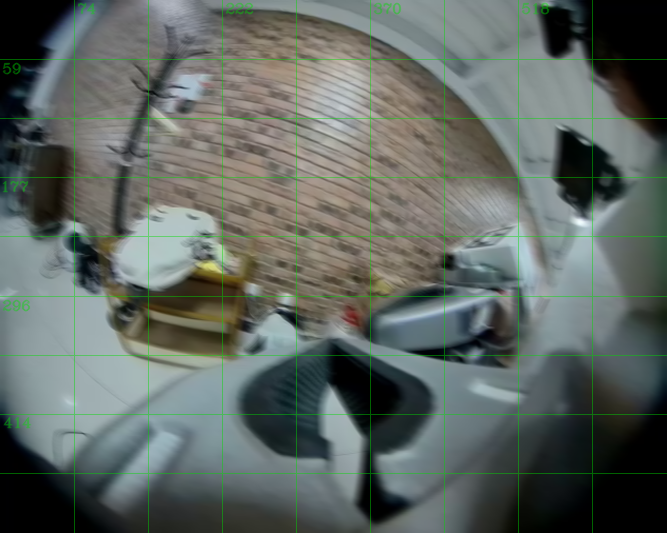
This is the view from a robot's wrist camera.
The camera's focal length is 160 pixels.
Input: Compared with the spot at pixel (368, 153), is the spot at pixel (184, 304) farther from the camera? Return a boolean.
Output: False
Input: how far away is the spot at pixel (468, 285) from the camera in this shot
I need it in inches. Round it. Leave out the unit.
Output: 5
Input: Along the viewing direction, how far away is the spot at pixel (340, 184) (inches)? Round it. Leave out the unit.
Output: 35
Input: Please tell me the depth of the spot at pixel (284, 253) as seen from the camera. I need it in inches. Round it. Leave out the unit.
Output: 38
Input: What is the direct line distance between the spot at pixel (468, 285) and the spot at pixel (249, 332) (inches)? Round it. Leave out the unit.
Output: 53
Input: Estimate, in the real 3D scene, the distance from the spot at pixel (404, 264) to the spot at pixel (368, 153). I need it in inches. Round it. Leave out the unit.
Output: 32
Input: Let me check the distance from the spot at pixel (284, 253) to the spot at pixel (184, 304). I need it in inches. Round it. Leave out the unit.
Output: 24
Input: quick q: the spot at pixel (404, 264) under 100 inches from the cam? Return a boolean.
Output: True
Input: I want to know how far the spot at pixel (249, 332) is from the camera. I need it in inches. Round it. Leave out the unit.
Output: 43
